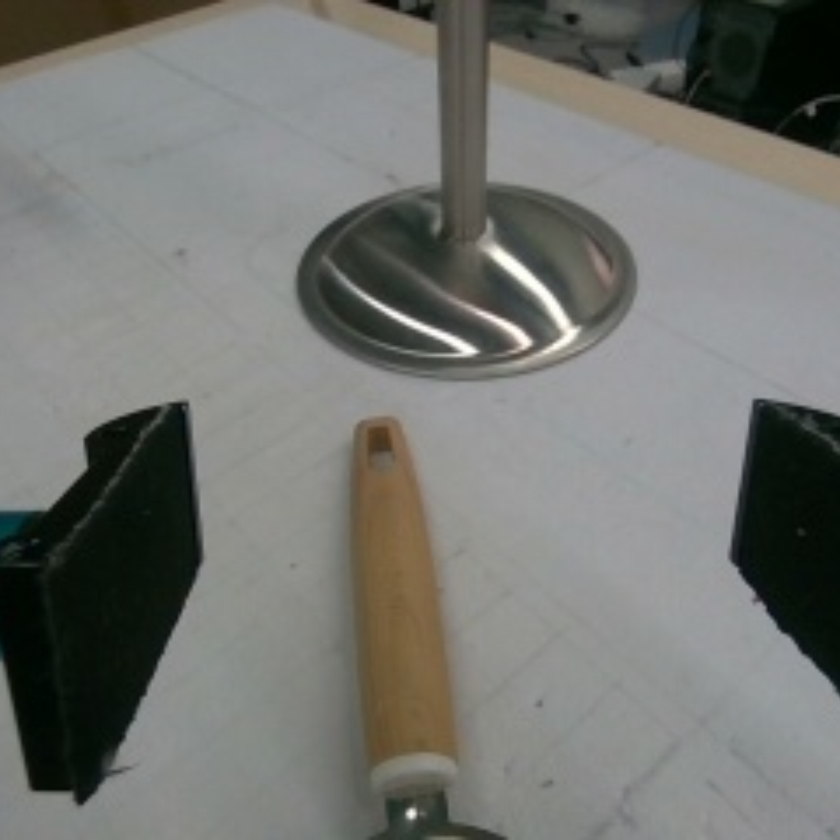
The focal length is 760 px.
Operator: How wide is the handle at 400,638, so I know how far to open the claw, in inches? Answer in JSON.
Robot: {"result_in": 0.8}
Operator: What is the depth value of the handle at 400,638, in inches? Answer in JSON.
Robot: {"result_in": 7.5}
